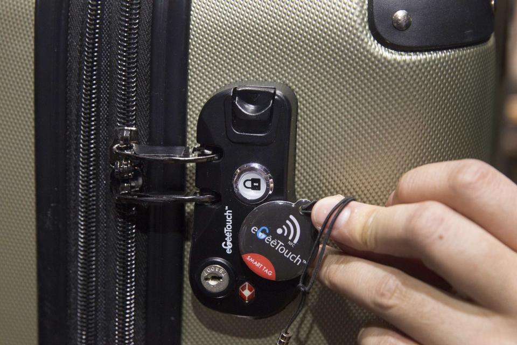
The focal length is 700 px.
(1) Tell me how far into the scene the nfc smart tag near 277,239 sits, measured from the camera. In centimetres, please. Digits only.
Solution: 25.7
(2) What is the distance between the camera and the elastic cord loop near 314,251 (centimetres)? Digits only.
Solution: 25.4
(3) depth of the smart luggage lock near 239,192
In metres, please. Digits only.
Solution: 0.260
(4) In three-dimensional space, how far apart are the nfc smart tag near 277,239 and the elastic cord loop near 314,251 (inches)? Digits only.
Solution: 0.6
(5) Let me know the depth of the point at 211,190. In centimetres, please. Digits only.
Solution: 26.0
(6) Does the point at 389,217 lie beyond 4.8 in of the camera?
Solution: yes
